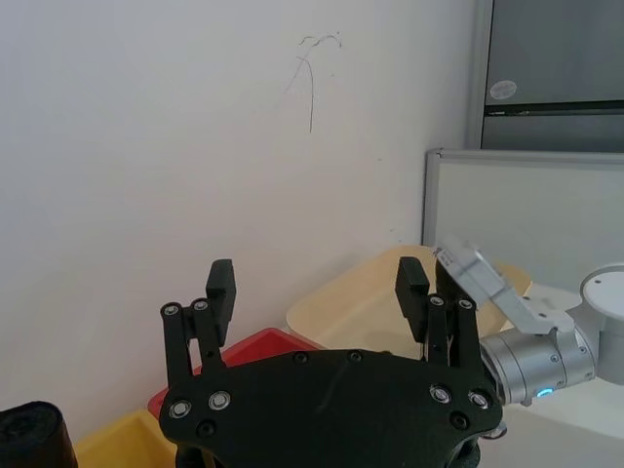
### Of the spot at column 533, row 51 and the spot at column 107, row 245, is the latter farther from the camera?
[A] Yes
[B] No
B

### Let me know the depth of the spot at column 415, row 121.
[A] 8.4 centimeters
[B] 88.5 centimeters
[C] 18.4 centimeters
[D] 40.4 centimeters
B

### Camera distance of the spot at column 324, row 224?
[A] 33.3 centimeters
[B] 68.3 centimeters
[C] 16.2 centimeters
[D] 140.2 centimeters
B

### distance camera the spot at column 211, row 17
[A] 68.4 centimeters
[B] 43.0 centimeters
B

